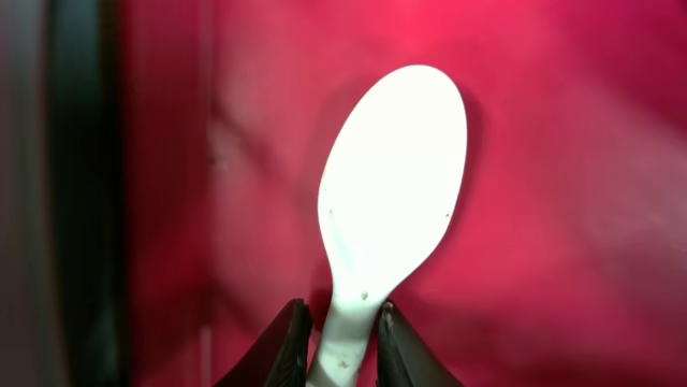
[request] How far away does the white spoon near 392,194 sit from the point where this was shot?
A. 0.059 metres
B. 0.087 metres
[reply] B
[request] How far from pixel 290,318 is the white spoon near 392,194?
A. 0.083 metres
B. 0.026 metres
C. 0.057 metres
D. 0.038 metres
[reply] D
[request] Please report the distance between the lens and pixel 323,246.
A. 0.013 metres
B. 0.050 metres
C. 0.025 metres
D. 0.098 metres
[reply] D
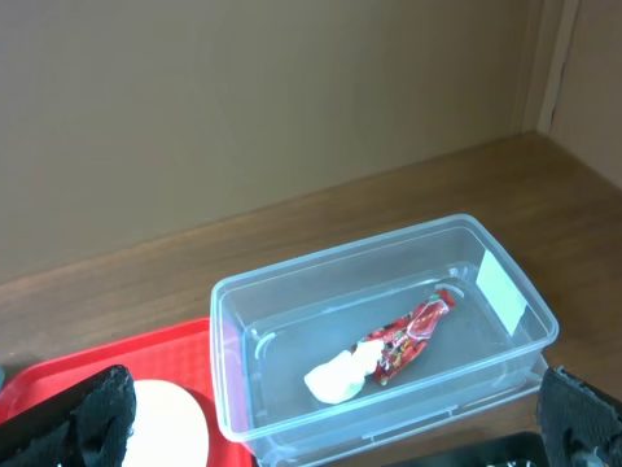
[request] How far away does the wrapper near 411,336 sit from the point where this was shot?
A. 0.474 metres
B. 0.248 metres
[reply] A
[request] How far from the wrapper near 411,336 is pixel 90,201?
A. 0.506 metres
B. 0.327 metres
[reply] A
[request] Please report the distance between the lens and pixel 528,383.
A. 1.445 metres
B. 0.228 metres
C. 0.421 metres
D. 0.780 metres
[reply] C
